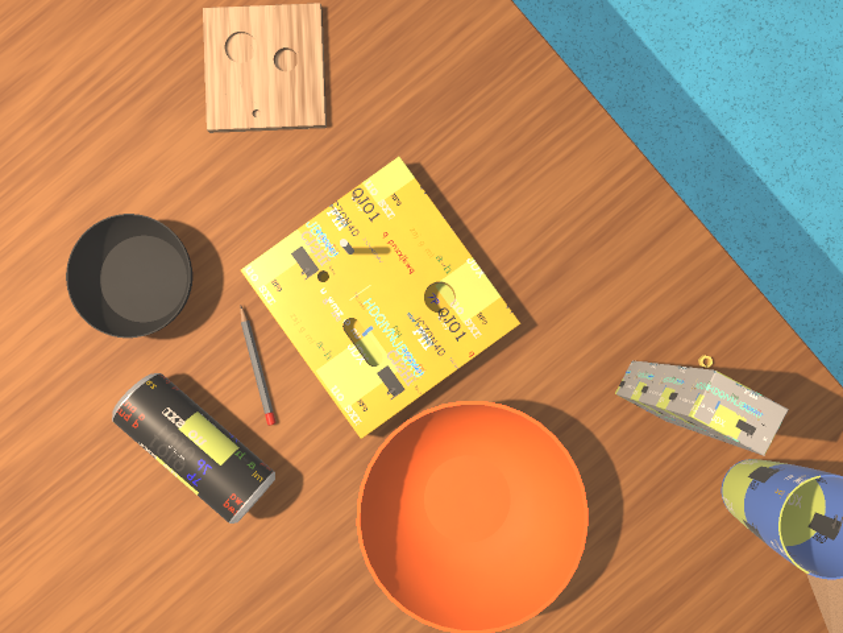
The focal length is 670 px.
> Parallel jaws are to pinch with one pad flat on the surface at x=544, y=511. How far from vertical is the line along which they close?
46°
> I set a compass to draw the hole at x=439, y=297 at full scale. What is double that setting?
0.03m
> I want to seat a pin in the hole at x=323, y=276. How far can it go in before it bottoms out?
0.02m
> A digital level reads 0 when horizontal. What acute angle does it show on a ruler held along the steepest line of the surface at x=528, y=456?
47°
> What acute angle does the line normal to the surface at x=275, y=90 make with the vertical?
0°
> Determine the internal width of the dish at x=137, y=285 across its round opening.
0.10m
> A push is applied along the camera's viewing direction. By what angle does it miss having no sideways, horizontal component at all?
2°
